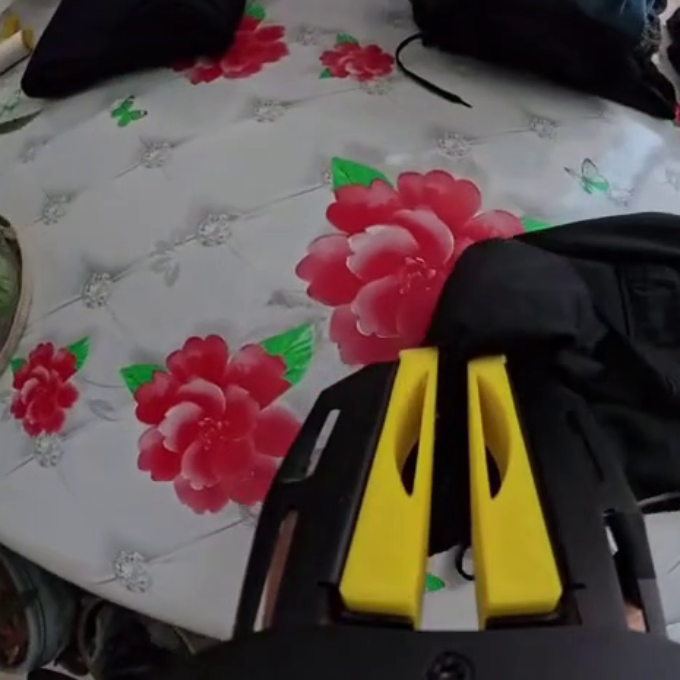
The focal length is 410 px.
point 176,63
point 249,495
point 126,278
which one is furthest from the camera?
point 176,63

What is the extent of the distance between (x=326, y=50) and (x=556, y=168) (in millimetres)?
275

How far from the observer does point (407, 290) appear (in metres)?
0.31

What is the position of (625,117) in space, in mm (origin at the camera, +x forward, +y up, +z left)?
(367, 276, -320)

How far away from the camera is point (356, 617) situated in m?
0.06

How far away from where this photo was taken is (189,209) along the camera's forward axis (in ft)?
1.09

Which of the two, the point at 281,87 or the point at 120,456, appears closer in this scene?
the point at 120,456

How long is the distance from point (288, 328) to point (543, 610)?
26.3cm

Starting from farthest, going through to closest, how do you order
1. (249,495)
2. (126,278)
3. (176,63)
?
1. (176,63)
2. (126,278)
3. (249,495)

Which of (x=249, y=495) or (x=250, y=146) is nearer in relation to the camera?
(x=249, y=495)

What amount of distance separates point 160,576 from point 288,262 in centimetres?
24.3

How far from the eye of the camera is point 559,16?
0.955ft

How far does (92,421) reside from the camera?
28.5 cm

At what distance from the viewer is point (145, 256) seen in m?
0.32

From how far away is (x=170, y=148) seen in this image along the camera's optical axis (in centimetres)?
35.4

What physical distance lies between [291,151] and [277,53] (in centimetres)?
15.0

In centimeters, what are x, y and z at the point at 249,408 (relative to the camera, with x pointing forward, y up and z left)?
(28.5, -4.6, 6.4)

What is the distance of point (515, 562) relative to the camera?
0.06 metres

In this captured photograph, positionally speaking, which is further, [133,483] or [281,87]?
[281,87]

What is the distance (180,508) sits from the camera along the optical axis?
263 millimetres

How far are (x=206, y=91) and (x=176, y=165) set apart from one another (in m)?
0.10

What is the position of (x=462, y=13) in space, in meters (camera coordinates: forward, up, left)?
(0.343, 0.346, -0.104)

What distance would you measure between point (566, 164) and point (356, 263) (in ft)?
0.78
